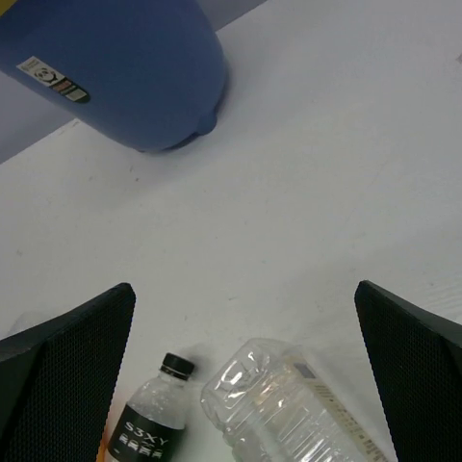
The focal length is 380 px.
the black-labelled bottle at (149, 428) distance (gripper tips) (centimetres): 26.4
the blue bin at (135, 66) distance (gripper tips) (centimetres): 32.3
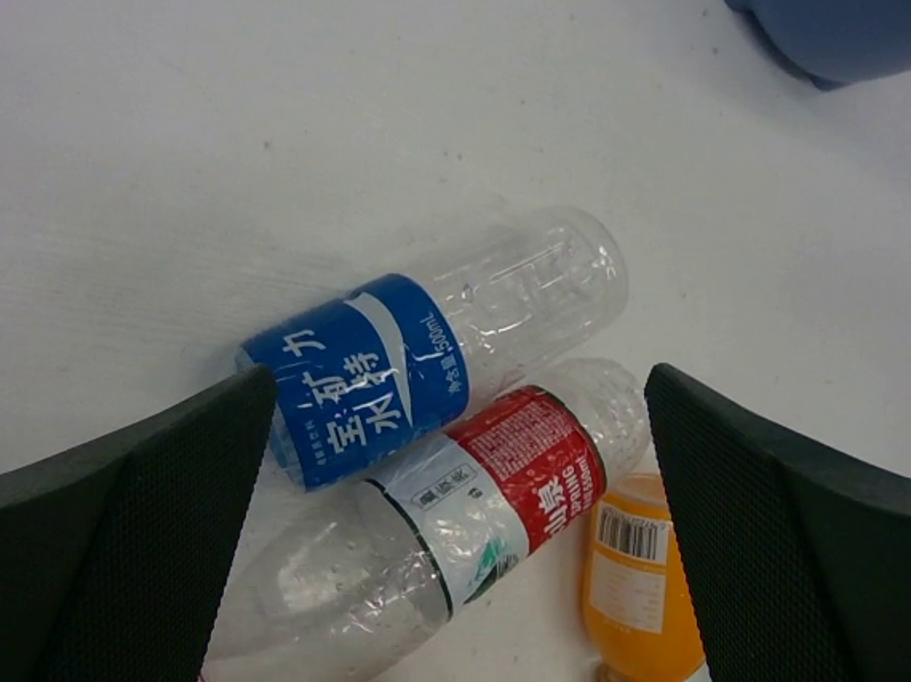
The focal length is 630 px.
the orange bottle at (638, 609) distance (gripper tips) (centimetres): 19.6
